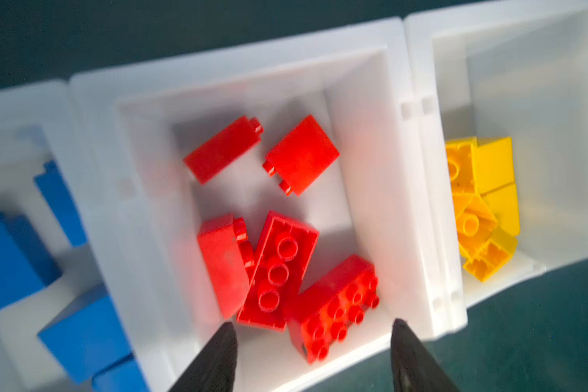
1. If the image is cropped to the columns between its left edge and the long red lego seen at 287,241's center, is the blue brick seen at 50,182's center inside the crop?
Yes.
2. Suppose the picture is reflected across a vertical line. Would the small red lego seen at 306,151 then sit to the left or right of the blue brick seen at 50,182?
Left.
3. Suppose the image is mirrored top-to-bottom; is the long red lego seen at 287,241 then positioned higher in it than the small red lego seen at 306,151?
Yes.
